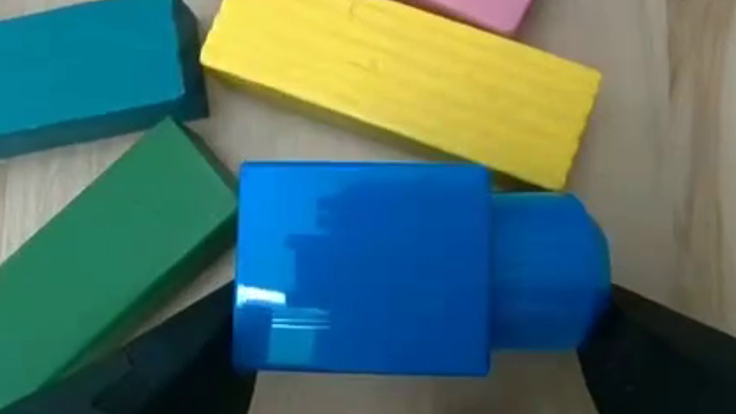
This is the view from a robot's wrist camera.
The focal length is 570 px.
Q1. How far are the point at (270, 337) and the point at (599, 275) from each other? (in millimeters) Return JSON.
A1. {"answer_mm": 49}

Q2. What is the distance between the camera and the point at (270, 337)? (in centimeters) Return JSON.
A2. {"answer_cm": 8.1}

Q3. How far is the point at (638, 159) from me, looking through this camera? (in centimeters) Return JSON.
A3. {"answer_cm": 10.9}

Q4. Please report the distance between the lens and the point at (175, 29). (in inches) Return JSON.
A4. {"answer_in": 4.1}

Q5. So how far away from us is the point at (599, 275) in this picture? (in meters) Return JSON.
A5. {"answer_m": 0.084}

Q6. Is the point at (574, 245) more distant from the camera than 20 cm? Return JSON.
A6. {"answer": false}

